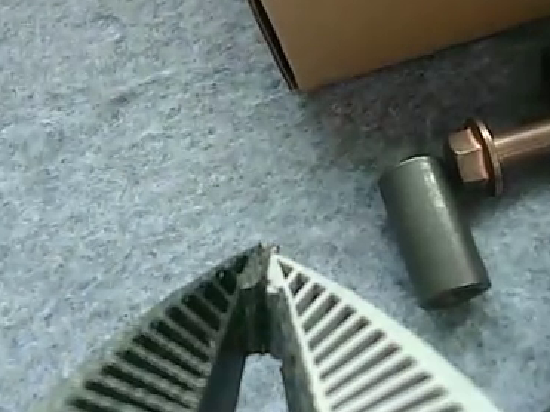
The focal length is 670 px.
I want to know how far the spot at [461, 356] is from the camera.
16.1 centimetres

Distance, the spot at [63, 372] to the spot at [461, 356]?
10.5 centimetres

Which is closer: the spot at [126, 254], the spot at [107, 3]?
the spot at [126, 254]

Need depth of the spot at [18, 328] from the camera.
19.6 centimetres

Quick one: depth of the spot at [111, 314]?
18.9 centimetres

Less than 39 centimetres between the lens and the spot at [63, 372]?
yes

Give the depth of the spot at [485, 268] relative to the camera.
16.6 centimetres

